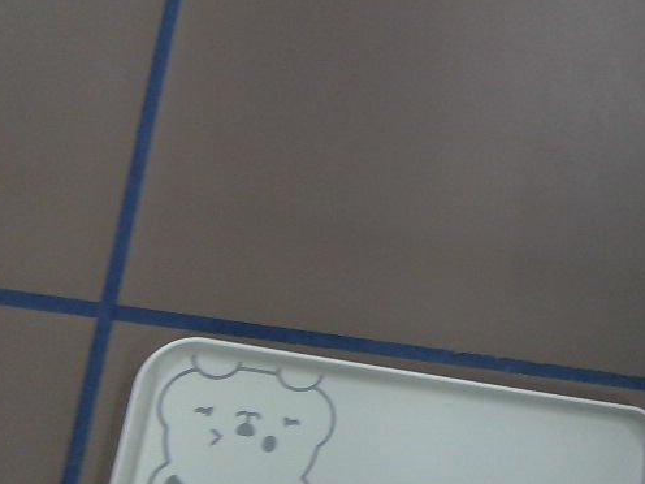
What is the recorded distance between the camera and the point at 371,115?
0.450m

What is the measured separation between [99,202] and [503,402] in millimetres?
311

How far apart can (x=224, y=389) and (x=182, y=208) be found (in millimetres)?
121

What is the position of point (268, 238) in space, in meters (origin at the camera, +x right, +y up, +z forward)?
(-0.037, 0.002, 0.418)

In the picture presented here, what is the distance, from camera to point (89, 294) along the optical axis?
38.8cm

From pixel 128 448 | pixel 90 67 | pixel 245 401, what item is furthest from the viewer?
pixel 90 67

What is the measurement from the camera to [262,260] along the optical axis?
16.33 inches

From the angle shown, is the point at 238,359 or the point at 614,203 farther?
the point at 614,203

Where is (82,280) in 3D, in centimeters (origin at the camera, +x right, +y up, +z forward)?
(-15.0, -2.4, 38.9)

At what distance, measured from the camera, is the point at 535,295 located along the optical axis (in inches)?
17.76

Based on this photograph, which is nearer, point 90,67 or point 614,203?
point 90,67

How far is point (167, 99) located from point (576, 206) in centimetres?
31.6

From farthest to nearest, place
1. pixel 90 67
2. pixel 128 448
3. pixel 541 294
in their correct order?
1. pixel 541 294
2. pixel 90 67
3. pixel 128 448

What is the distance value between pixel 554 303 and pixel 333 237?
17.9cm

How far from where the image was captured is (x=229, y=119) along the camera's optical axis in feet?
1.388

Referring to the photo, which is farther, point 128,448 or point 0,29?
point 0,29

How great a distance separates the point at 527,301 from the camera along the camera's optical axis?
17.69 inches

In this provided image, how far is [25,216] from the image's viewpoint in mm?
389

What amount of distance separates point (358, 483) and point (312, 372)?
0.257ft

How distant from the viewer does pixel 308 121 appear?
1.438 ft

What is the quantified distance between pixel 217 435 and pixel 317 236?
0.148 m

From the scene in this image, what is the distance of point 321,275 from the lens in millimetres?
423

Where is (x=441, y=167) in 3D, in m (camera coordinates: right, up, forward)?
(0.090, 0.056, 0.455)
